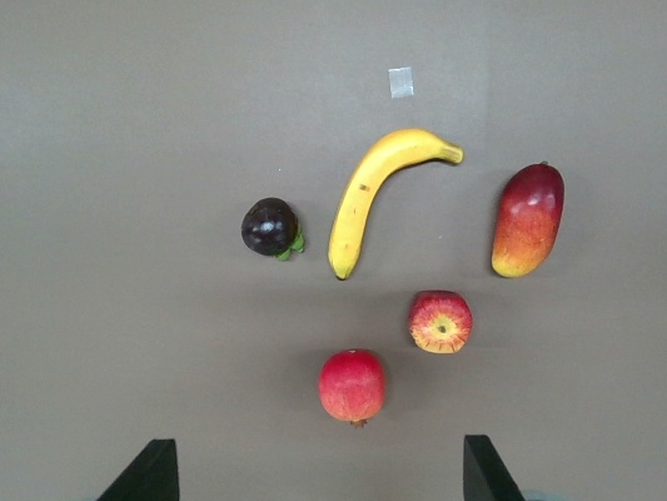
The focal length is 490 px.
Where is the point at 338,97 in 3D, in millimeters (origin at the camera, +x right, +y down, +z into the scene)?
(6, -166, 530)

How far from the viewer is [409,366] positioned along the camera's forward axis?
22.33 inches

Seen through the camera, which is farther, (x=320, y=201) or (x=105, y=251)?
(x=105, y=251)

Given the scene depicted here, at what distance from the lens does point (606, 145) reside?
1.658 ft

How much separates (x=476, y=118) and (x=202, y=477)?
55.2 centimetres

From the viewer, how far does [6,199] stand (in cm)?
59.1

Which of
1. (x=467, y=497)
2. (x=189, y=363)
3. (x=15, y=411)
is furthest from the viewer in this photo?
(x=15, y=411)

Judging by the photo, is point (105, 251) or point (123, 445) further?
point (123, 445)

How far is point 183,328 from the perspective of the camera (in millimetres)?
592

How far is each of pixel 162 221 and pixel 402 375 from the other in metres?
0.335

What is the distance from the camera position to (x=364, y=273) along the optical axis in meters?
0.557

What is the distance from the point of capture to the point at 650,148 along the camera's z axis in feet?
1.642

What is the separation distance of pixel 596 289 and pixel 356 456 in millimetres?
347

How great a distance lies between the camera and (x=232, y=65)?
53.8 centimetres

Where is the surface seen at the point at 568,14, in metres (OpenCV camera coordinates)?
(0.242, -0.243, 0.491)

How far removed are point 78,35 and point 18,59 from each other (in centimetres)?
7.7

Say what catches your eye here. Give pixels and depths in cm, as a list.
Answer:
- banana [372,189]: 50.9 cm
- apple [439,322]: 49.5 cm
- small pale tag [402,82]: 52.1 cm

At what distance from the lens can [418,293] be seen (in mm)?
552
